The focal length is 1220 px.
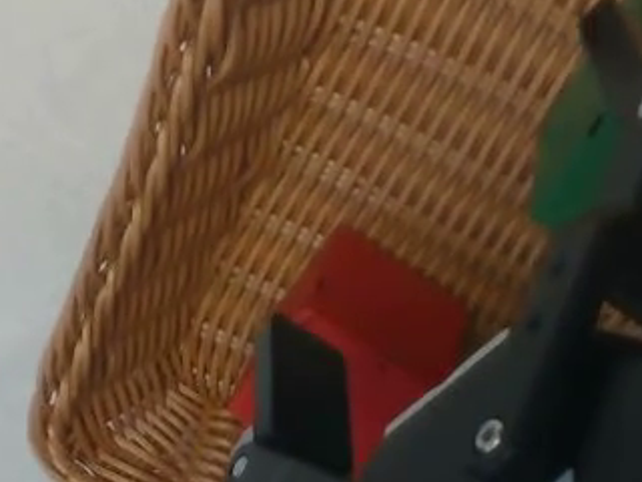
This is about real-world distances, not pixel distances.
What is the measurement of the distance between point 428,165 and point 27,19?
0.134m

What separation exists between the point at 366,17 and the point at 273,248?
84 mm

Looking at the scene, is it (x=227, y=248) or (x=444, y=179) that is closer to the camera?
(x=444, y=179)

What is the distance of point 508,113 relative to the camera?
353 millimetres

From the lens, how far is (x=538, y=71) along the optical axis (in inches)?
13.58

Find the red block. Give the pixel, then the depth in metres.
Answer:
(368,320), 0.348 metres

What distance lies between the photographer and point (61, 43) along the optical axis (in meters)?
0.391

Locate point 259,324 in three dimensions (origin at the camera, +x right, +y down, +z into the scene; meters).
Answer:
(-0.021, 0.028, 0.410)

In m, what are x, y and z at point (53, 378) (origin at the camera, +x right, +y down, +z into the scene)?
(-0.084, 0.043, 0.379)

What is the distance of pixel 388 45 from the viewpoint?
35.2 centimetres

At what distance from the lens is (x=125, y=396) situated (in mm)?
409

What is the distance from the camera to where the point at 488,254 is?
0.377 metres

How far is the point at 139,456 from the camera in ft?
1.354

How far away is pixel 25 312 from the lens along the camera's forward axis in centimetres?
45.2

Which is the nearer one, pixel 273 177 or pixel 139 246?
pixel 139 246

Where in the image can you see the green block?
(582, 155)

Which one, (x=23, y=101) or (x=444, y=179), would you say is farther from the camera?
(x=23, y=101)

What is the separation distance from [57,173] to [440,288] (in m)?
0.136

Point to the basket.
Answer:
[159,254]

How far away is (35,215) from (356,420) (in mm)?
148
